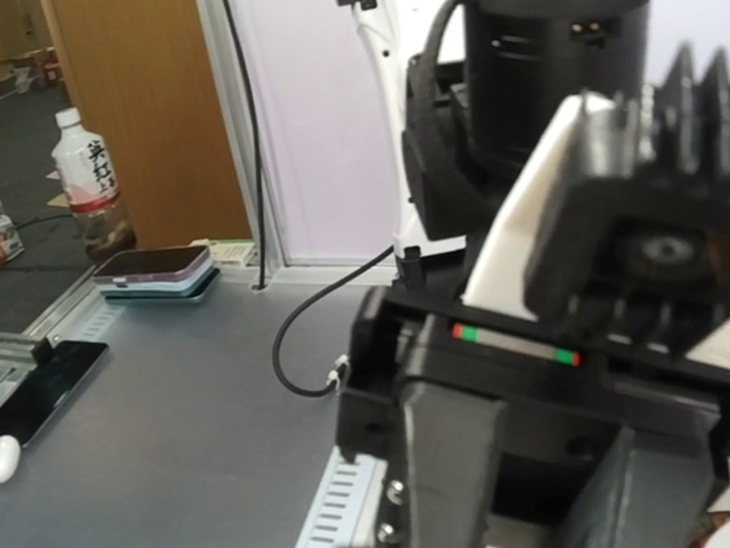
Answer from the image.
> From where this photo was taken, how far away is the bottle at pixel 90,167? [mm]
Close to 790 mm.
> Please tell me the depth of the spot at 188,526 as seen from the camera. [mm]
Somewhere near 464 mm.
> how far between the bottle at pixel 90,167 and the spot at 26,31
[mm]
About 5660 mm.
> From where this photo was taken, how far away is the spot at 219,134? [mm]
Roughly 1381 mm from the viewpoint.
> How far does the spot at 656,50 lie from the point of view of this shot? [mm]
566 mm.
